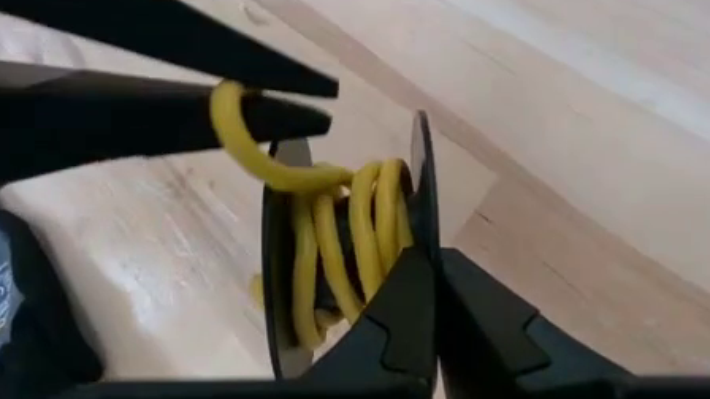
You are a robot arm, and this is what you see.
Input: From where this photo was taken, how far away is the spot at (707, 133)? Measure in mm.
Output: about 146 millimeters
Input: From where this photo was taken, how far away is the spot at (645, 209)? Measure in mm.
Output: about 155 millimeters
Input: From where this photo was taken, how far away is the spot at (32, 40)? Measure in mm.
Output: about 357 millimeters
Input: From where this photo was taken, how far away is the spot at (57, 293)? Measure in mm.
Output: about 311 millimeters
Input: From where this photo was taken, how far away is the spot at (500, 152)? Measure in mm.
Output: about 181 millimeters
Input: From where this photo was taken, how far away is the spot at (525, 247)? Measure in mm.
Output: about 174 millimeters
